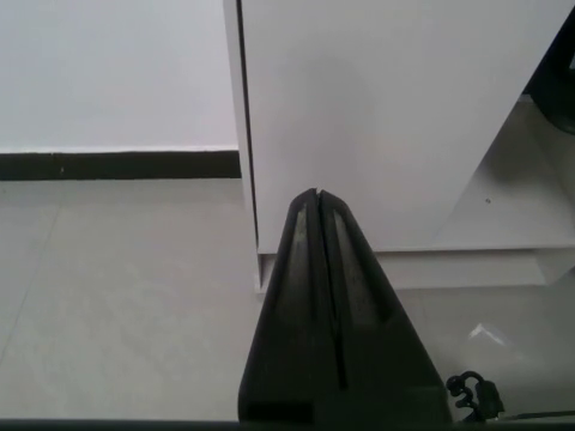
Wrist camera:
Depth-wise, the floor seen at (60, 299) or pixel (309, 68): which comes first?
pixel (309, 68)

